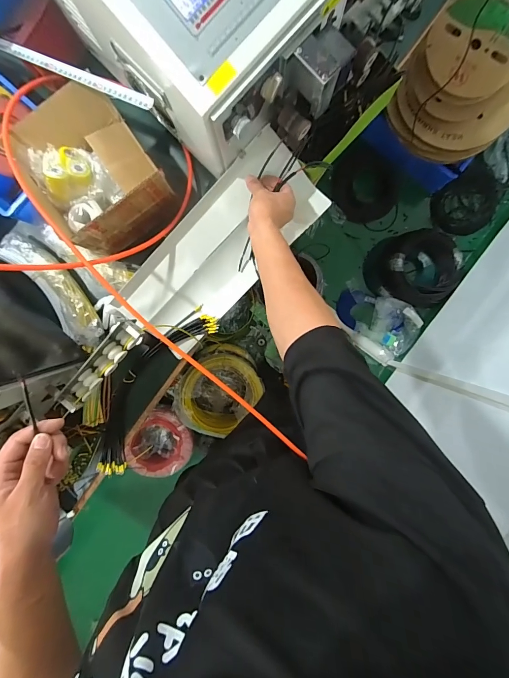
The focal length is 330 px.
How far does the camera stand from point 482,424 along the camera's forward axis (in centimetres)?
75.8

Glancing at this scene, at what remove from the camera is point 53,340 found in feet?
2.307

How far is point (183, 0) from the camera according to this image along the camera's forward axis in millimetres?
396

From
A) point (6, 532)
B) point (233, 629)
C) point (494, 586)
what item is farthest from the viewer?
point (6, 532)

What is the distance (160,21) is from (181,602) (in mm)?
632

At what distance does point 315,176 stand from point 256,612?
693 millimetres

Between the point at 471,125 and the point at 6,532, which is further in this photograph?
the point at 471,125

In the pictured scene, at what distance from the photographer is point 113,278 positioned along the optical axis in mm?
657

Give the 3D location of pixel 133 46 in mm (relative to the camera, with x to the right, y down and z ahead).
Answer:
(-161, -390, 433)

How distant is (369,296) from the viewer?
1399 mm

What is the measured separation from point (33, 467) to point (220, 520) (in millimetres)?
213

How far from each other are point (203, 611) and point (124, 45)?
26.26 inches

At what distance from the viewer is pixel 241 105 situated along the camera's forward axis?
472 mm

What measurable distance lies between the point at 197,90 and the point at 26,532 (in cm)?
55.7

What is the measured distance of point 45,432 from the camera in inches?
14.79

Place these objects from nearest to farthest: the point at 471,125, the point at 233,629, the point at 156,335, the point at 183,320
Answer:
the point at 233,629 < the point at 156,335 < the point at 183,320 < the point at 471,125

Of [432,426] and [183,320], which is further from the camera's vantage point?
[432,426]

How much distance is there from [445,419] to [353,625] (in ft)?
2.770

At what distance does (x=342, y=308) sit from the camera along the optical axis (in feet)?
4.668

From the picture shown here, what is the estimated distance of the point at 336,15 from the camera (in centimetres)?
47.8

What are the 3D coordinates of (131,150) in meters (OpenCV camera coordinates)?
(-0.218, -0.336, 0.578)

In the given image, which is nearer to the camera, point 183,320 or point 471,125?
point 183,320

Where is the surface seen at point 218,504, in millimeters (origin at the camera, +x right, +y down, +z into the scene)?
(-42, 191, 376)
